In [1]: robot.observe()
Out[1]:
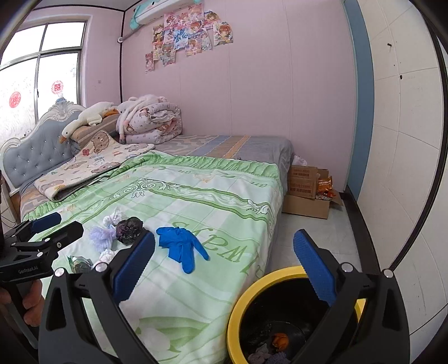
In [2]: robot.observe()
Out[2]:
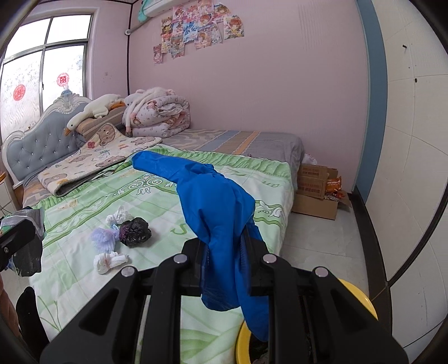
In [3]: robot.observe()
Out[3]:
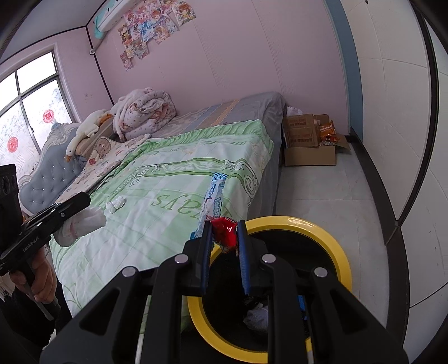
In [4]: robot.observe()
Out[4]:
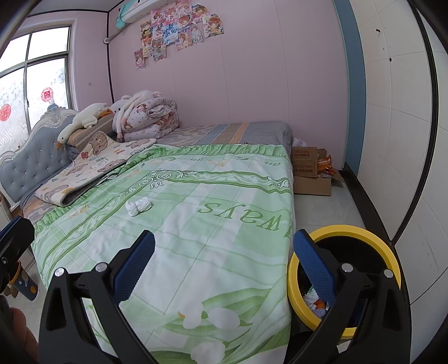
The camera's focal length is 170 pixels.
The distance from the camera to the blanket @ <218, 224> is 16.0 inches.
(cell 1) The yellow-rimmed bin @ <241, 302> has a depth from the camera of 9.8 inches.
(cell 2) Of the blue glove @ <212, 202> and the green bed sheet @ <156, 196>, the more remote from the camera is the green bed sheet.
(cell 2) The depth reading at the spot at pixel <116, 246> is 13.6 inches.
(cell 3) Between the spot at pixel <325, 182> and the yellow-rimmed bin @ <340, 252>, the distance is 39.7 inches.
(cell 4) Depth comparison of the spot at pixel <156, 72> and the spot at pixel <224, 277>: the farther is the spot at pixel <156, 72>.
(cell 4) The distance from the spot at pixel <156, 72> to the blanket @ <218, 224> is 80.5 inches.
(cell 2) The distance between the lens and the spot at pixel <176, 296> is 2.2 inches.
